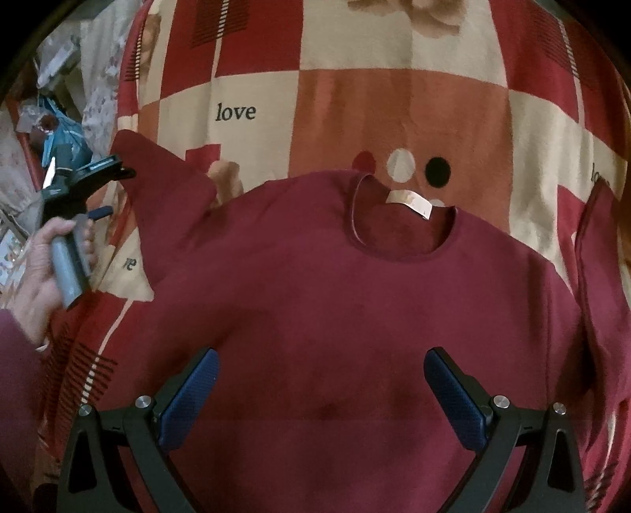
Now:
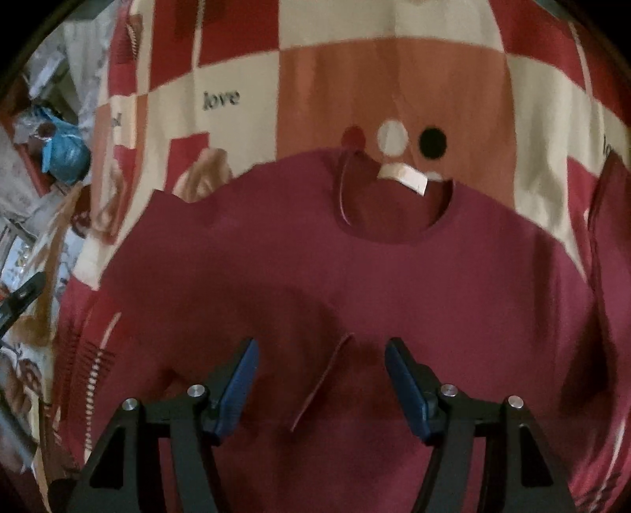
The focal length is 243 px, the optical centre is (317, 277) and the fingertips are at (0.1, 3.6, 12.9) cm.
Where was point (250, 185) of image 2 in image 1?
[261, 200]
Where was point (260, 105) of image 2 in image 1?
[276, 122]
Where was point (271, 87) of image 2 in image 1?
[288, 106]
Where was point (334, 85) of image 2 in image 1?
[349, 109]
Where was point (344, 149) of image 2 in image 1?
[355, 172]
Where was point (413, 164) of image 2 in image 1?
[419, 191]
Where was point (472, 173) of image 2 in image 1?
[472, 200]
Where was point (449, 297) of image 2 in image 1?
[451, 313]
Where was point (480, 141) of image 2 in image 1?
[480, 172]
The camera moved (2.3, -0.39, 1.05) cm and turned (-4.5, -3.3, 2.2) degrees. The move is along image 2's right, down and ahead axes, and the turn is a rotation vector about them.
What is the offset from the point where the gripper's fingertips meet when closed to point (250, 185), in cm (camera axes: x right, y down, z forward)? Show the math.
Match in image 1: (261, 200)
Lens distortion: too large to triangulate
Depth by eye ≈ 25.1 cm
Right of the camera ≈ -7.5 cm
Down from the camera ≈ -10.3 cm
From the fingertips = (right, down, depth) - fingertips = (-7.5, -10.3, 25.1) - (0.1, 3.6, 12.9) = (-7.6, -13.9, 12.2) cm
Would the fingertips close on that exact spot? no
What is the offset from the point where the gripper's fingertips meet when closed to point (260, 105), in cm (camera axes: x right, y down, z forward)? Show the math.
Match in image 1: (276, 122)
Lens distortion: too large to triangulate
Depth by eye ≈ 22.3 cm
Right of the camera ≈ -6.5 cm
Down from the camera ≈ -19.8 cm
From the fingertips = (right, down, depth) - fingertips = (-6.5, -19.8, 22.3) - (0.1, 3.6, 12.9) = (-6.6, -23.4, 9.4) cm
Would the fingertips close on that exact spot? no
